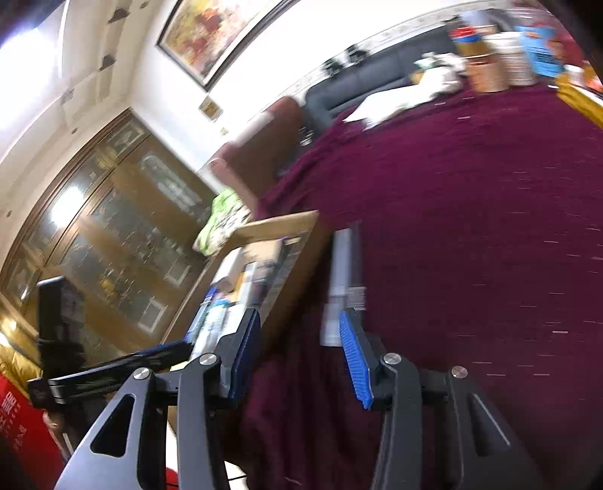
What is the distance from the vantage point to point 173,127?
2.43 metres

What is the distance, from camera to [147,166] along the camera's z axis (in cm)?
250.7

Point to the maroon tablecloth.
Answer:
[471,226]

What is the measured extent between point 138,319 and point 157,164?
2080 millimetres

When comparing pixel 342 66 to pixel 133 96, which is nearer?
pixel 342 66

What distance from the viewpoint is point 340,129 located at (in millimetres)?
561

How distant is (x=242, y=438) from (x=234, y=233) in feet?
1.08

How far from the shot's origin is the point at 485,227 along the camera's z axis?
15.4 cm

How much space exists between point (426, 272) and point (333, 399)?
0.416ft

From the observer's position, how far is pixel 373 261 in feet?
0.72

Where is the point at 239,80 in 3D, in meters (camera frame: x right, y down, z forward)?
(-0.570, -1.597, 1.657)

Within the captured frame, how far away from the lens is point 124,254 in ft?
7.46

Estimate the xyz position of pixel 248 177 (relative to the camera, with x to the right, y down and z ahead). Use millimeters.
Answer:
(-325, -478, 1381)

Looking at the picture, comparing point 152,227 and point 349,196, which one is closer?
point 349,196

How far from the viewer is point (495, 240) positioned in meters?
0.14

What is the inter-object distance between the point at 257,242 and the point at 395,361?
34.3 centimetres

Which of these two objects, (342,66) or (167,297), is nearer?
(342,66)

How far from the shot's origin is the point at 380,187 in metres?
0.29
